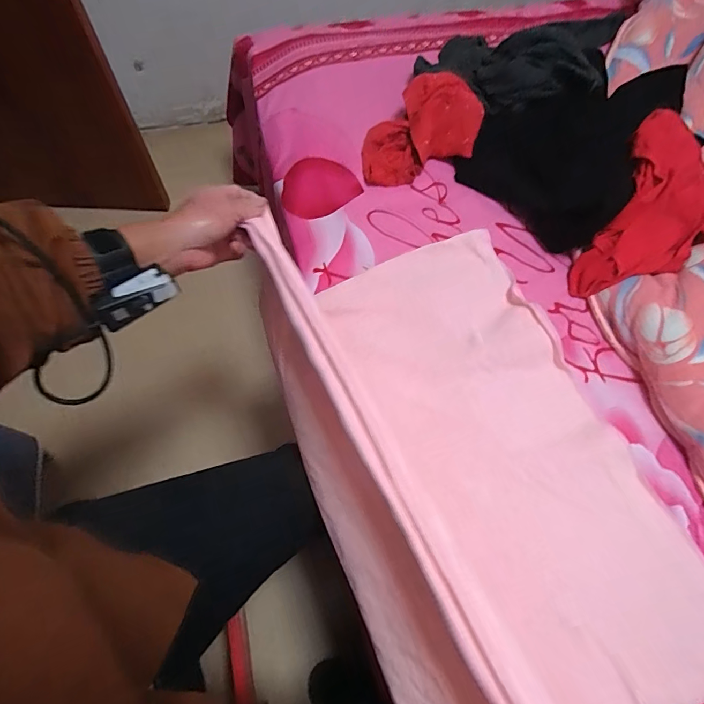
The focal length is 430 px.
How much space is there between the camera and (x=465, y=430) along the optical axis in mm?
560

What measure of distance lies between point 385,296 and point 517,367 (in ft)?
0.70

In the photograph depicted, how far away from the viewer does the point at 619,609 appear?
0.47 m

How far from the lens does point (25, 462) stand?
812mm

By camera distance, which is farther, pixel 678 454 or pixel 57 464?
pixel 57 464

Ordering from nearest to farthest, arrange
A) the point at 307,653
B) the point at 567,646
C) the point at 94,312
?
the point at 94,312 → the point at 567,646 → the point at 307,653

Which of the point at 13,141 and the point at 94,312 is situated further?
the point at 13,141

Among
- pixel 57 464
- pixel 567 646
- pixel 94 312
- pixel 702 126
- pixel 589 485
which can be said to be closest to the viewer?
pixel 94 312

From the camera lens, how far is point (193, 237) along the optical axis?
43.9 centimetres

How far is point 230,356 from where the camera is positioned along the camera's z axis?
1100 millimetres

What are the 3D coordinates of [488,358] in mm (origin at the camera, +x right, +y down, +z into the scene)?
(190, 9, 592)

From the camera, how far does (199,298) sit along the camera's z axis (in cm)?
101.6

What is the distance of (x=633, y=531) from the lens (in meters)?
0.51

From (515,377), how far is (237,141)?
1.06 metres

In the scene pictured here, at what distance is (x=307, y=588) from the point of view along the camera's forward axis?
0.90m

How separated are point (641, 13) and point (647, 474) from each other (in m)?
0.99

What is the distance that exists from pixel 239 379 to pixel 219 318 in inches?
6.80

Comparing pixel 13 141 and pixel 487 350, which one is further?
pixel 13 141

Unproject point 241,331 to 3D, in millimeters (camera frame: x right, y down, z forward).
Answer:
(-280, -51, 1081)

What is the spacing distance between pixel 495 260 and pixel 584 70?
397 mm

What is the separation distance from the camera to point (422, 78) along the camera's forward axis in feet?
2.44

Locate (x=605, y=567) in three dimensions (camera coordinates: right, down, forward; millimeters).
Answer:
(292, 249, 492)

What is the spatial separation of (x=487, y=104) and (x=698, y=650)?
84.5cm
